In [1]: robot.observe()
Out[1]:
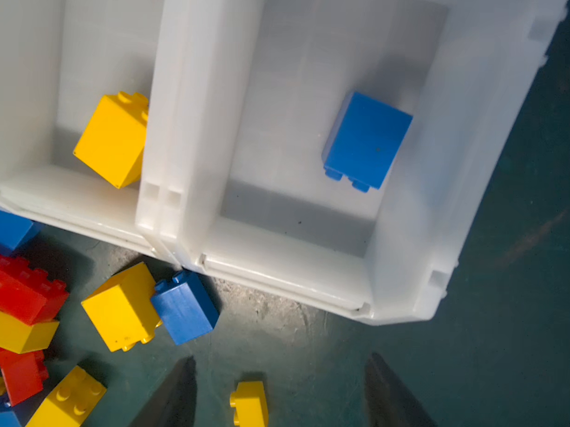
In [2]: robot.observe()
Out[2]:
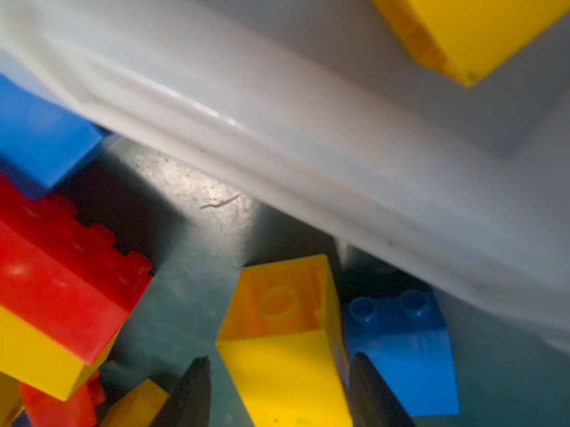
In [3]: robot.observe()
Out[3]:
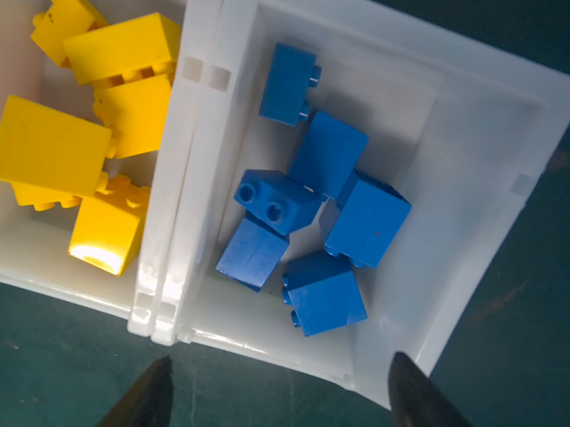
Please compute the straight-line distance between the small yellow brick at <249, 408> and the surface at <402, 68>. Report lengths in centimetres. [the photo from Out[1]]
23.8
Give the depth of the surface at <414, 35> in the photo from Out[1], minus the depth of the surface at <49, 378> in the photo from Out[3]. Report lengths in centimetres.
-7.8
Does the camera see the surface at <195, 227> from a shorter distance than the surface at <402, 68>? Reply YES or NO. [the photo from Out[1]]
YES
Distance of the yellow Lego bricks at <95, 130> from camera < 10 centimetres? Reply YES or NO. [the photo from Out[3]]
NO
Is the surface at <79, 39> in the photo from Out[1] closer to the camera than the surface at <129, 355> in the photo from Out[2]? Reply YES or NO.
NO
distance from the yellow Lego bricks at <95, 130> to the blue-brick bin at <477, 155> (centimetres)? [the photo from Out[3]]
16.8
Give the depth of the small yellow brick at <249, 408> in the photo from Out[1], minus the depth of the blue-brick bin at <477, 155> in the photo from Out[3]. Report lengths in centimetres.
10.3
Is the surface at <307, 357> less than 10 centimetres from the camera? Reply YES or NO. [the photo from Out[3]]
NO
